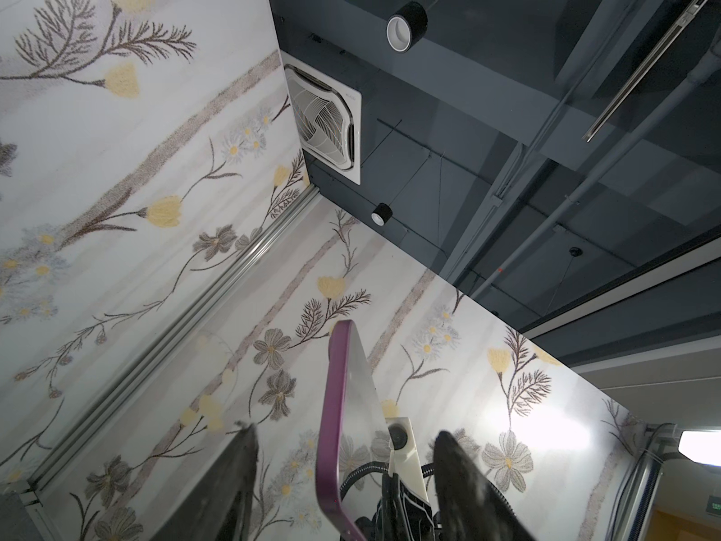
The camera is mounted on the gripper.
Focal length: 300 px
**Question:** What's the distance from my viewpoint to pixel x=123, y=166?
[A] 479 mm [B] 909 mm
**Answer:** A

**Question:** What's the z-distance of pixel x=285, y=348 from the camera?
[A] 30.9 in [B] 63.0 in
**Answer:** A

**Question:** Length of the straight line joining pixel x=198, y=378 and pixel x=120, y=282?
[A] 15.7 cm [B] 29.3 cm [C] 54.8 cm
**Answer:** B

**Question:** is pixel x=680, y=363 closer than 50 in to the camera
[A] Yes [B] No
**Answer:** B

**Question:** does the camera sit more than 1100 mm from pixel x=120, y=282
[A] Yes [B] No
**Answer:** B

